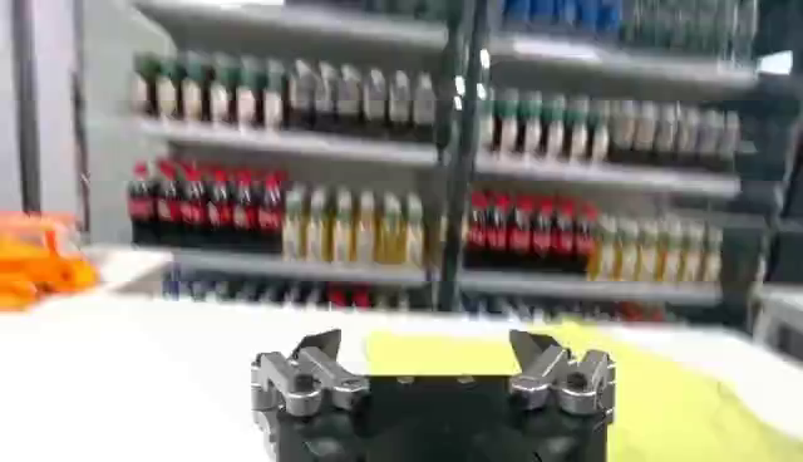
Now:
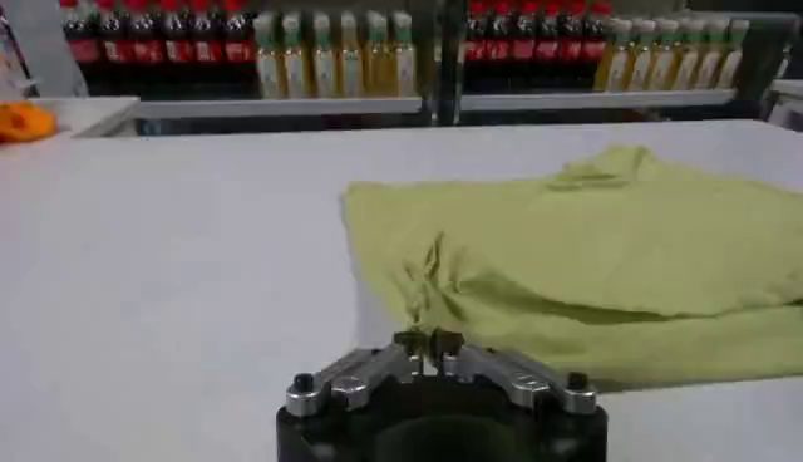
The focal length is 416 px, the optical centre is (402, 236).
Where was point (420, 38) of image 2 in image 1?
[429, 221]
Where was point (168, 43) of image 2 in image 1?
[211, 207]
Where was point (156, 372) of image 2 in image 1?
out of view
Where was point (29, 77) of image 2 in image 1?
[88, 227]
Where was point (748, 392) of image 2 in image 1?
out of view
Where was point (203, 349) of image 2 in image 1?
out of view
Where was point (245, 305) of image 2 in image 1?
out of view
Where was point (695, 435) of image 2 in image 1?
out of view
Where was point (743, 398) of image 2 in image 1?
out of view
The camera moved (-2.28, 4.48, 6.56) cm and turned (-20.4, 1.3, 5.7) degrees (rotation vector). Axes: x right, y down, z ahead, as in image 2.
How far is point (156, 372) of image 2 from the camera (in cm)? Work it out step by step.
In image 1: out of view, so can't triangulate
Depth by eye ≈ 24.7 cm
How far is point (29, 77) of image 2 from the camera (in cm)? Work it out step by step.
In image 1: (88, 227)
Lens distortion: small
Corrected for the turn = (88, 227) rotated by (20.4, -1.3, -5.7) degrees = (46, 105)
Shift in y = 105 - 77 = 28 px
Pixels from centre = 105 - 236 = -131 px
Depth = (focal length * move down - pixels from centre * move ahead) / shift = (416 * 4.48 - (-131) * 6.56) / 28 = (1863.68 - (-859.36)) / 28 = 2723.04 / 28 = 97.3 cm
